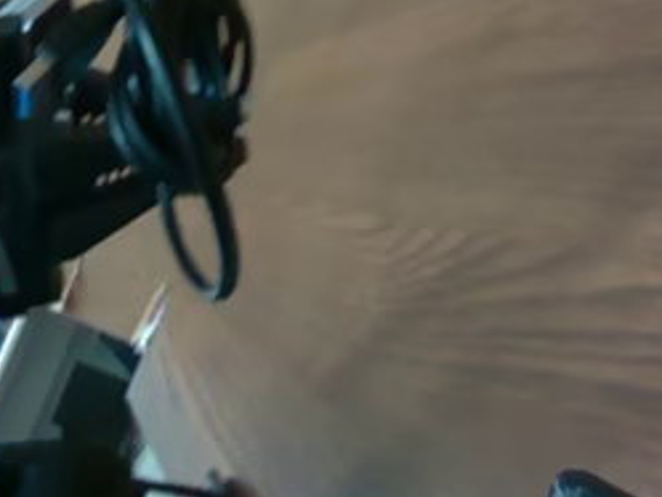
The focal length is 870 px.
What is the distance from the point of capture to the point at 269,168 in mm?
832

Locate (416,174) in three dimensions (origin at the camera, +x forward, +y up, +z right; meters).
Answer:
(0.556, 0.046, 0.049)

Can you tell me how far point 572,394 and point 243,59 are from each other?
180 mm

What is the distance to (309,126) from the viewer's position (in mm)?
777

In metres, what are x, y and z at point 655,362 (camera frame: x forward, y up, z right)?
(0.335, -0.039, 0.108)

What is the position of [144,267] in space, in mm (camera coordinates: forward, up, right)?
(979, -22, -213)

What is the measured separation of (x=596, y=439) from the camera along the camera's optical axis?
0.343 m

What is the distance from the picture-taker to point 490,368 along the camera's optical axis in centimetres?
41.2

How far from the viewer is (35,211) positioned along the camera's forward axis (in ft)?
0.892

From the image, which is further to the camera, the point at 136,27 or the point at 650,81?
the point at 650,81

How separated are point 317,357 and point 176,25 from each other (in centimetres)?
34.0

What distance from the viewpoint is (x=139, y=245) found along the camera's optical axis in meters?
0.974

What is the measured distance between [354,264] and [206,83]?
0.980ft

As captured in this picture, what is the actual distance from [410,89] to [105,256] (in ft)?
1.572

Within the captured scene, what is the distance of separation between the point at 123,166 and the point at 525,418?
19.7 cm

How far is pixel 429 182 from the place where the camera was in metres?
0.535

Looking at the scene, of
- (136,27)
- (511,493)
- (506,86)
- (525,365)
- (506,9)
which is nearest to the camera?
(136,27)

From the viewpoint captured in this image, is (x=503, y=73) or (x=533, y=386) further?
(x=503, y=73)

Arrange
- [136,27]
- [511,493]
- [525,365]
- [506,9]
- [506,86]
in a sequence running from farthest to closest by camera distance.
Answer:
[506,9]
[506,86]
[525,365]
[511,493]
[136,27]

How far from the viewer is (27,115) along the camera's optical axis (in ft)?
0.864

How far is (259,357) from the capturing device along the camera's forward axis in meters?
0.657

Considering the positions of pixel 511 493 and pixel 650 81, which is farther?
pixel 650 81
